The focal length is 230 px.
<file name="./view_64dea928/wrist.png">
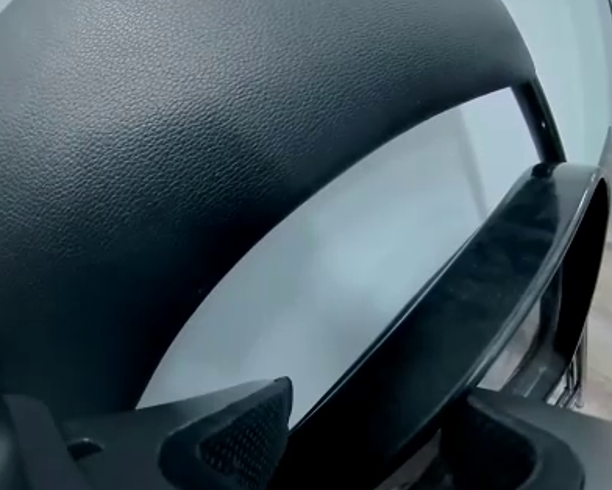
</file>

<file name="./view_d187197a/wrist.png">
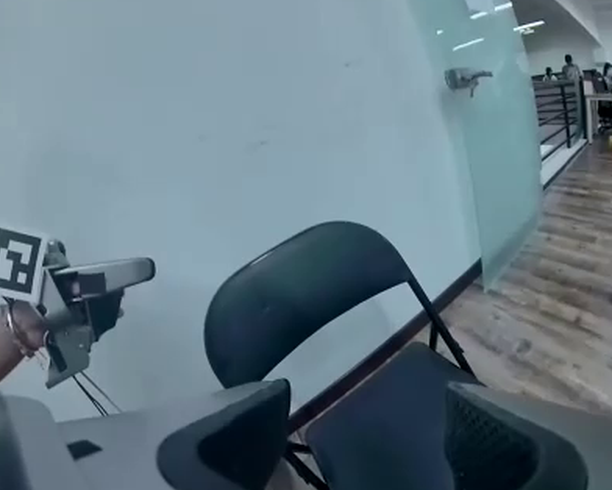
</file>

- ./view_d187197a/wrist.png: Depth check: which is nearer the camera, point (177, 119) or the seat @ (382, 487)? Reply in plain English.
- The seat @ (382, 487), I think.
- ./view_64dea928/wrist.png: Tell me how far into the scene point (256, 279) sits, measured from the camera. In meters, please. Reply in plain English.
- Roughly 0.172 m.
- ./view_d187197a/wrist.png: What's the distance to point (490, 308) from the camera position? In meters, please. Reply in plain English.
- It's roughly 0.902 m from the lens.
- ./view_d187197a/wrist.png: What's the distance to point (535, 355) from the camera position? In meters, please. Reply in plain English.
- The camera is 0.588 m from point (535, 355).
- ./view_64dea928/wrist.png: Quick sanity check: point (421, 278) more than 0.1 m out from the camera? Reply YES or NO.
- YES
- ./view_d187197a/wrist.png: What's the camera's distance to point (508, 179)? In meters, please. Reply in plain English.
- Estimated at 0.897 m.
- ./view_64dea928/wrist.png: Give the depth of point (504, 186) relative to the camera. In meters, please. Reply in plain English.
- It's roughly 0.254 m from the lens.
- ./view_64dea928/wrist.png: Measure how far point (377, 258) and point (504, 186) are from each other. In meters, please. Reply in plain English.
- About 0.237 m apart.
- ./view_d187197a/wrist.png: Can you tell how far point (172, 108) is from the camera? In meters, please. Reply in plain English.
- About 0.557 m.
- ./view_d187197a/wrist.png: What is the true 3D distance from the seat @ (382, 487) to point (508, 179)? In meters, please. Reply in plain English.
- That's roughly 1.336 m.
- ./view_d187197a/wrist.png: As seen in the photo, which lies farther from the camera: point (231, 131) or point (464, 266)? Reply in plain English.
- Point (464, 266) is more distant.
